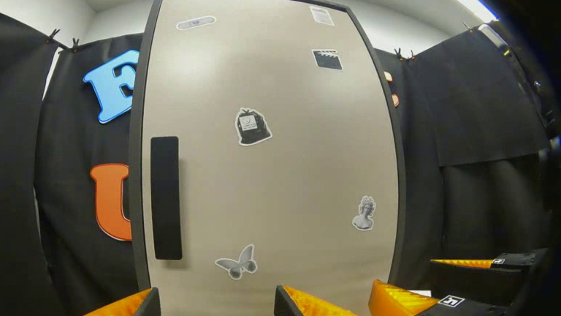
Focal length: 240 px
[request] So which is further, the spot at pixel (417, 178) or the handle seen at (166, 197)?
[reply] the spot at pixel (417, 178)
